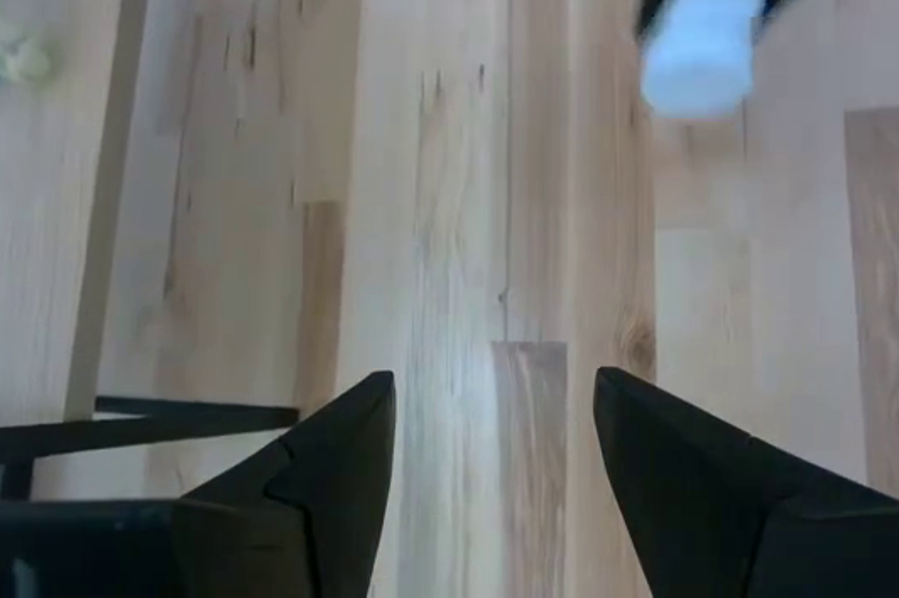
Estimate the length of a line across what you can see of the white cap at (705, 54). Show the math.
Actual span ≈ 3.9 cm
Endpoints: (644, 54), (752, 54)
Span in pixels = 752 - 644 = 108 px
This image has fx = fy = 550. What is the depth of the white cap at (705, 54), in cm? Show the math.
Distance = focal length × actual span / span in pixels = 550 × 3.9 / 108 = 19.9 cm
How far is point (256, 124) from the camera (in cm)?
36.3
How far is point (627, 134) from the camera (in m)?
0.293
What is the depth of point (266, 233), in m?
0.349
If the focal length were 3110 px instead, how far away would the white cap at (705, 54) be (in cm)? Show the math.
Distance = focal length × actual span / span in pixels = 3110 × 3.9 / 108 = 112.3 cm
